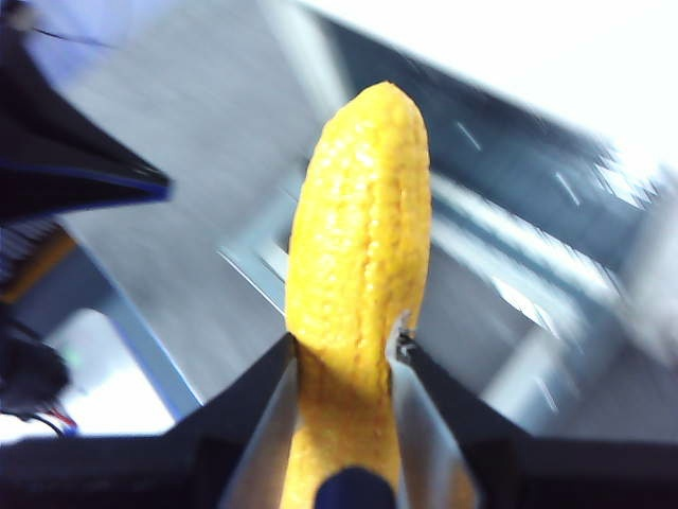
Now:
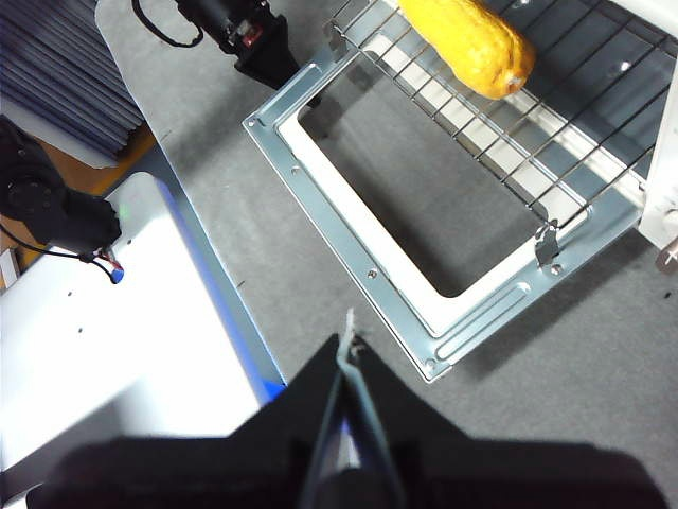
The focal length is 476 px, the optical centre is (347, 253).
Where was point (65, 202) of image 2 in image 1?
[15, 353]
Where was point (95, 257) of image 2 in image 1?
[38, 412]
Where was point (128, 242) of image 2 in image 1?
[81, 391]
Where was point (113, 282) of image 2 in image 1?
hidden
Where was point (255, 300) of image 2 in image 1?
hidden
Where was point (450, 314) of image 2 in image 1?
hidden
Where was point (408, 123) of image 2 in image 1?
hidden
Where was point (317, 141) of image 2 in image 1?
hidden
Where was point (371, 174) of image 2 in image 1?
hidden
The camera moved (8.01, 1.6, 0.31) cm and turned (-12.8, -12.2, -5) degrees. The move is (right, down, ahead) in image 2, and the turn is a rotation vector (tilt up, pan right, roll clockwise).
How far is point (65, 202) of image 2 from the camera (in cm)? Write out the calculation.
Match in image 1: (15, 353)
Lens distortion: small
Without the rotation = (15, 353) rotated by (12.8, 12.2, 5) degrees = (149, 219)
Shift in x = 149 − 65 = 84 px
Pixels from centre = 149 − 347 = -198 px
Depth = (focal length × move right − pixels from centre × move ahead) / shift = (476 × 8.01 − (-198) × 0.31) / 84 = (3812.76 − (-61.38)) / 84 = 3874.14 / 84 = 46.1 cm
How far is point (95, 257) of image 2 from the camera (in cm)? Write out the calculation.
Match in image 1: (38, 412)
Lens distortion: small
Without the rotation = (38, 412) rotated by (12.8, 12.2, 5) degrees = (169, 271)
Shift in x = 169 − 95 = 74 px
Pixels from centre = 169 − 347 = -178 px
Depth = (focal length × move right − pixels from centre × move ahead) / shift = (476 × 8.01 − (-178) × 0.31) / 74 = (3812.76 − (-55.18)) / 74 = 3867.94 / 74 = 52.3 cm
